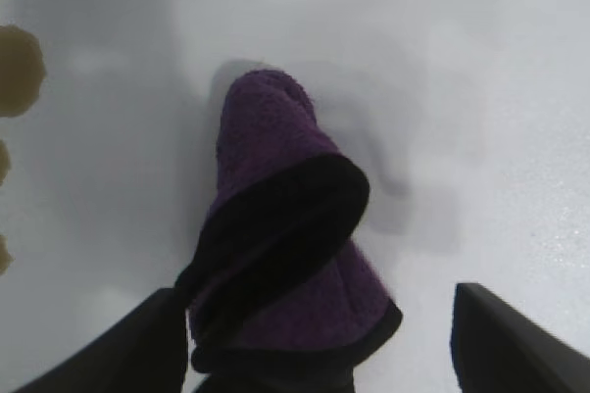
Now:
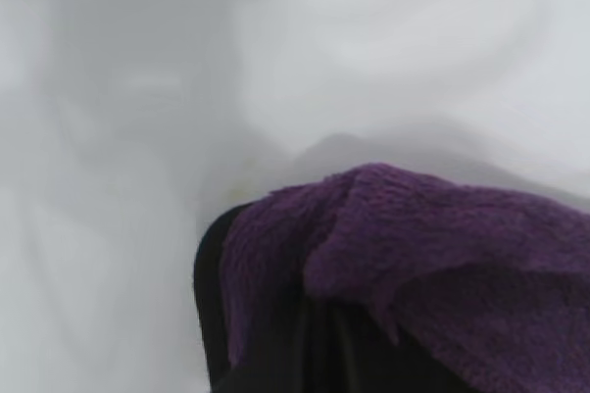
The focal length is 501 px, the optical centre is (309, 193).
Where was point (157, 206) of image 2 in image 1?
out of view
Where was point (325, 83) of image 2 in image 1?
out of view
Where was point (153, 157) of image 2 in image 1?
out of view
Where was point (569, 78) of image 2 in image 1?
out of view
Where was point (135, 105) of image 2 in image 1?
out of view
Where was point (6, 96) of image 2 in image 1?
out of view
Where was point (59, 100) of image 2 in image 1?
out of view
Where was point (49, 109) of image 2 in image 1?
out of view
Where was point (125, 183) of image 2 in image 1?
out of view
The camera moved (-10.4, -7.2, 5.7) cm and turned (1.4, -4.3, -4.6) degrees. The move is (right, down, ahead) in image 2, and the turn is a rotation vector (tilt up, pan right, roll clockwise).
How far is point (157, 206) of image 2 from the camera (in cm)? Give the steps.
Same point in image 1: out of view, so can't triangulate
Estimated depth ≈ 13.4 cm
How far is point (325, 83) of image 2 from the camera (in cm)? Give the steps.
Same point in image 1: out of view, so can't triangulate
Estimated depth ≈ 12.3 cm
